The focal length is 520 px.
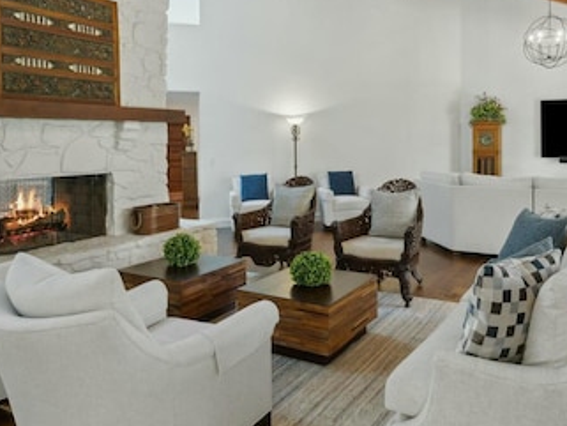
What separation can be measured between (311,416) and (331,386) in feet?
1.07

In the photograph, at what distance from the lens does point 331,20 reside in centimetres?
840

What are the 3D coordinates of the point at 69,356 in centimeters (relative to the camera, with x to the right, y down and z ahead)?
(-65, 43, 176)

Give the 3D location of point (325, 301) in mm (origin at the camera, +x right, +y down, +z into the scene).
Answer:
(270, 519, 3219)

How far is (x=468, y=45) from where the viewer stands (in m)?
8.53

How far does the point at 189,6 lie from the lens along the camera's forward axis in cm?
794

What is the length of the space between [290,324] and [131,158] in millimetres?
2559

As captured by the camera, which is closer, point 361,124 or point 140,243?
point 140,243

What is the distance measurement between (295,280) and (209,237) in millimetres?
2336

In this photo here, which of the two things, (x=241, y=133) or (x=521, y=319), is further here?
(x=241, y=133)

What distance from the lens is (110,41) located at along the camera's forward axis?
4658 mm

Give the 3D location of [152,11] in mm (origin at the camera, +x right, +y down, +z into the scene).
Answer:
(-1254, -1970, 5075)

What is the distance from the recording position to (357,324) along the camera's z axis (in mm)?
3506

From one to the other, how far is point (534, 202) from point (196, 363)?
14.6ft

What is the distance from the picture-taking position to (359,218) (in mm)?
4675

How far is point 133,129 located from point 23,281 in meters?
3.24

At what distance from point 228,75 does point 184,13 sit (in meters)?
1.14

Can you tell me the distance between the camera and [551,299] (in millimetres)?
1582

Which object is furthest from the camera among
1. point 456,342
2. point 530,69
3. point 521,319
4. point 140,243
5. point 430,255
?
point 530,69

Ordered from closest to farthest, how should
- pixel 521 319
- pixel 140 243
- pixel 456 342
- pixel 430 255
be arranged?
pixel 521 319 → pixel 456 342 → pixel 140 243 → pixel 430 255

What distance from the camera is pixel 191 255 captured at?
4.09 metres

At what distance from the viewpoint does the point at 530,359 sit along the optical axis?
1.66 metres
